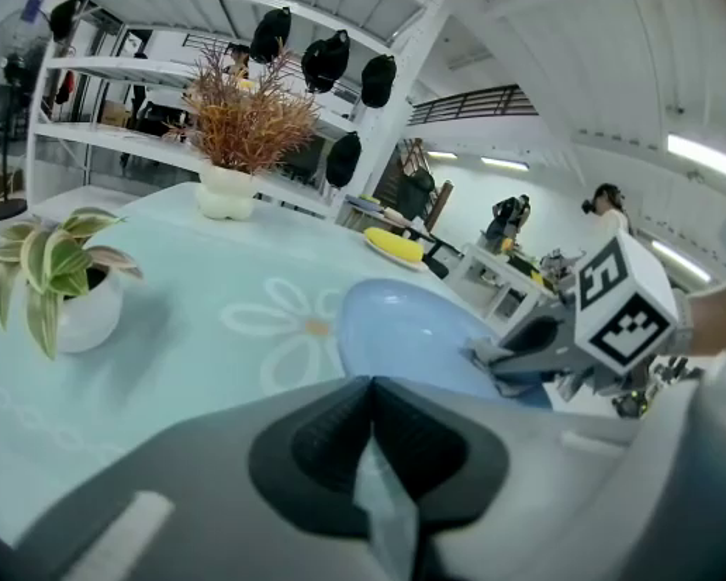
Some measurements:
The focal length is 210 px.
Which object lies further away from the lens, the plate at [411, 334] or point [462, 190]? point [462, 190]
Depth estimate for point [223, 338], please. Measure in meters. 0.140m
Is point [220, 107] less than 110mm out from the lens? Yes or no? no
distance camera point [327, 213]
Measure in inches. 40.0in
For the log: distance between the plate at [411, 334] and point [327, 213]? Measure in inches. 36.1in
